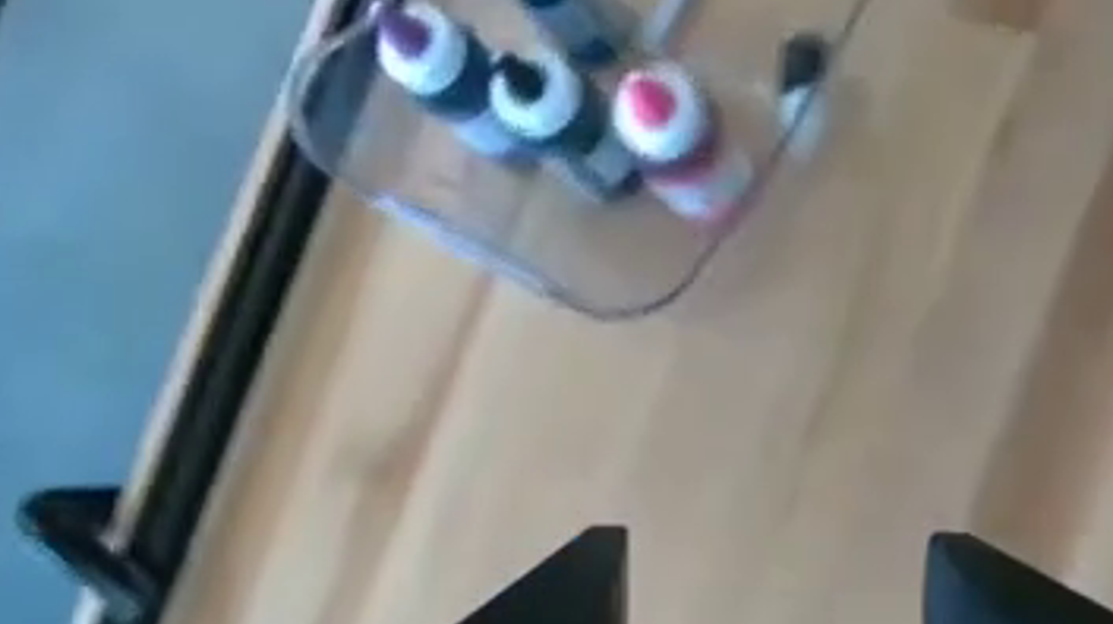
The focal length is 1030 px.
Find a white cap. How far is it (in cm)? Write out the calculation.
Pixel: (663, 102)
Opposite edges: (660, 64), (660, 162)
Size in the image = 162 - 64 = 98 px
Actual size ~ 3.2 cm
Distance from the camera = focal length * actual size / size in the image = 1030 * 3.2 / 98 = 33.6 cm
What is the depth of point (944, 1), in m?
0.42
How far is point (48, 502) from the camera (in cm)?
46.1
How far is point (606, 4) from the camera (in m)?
0.42
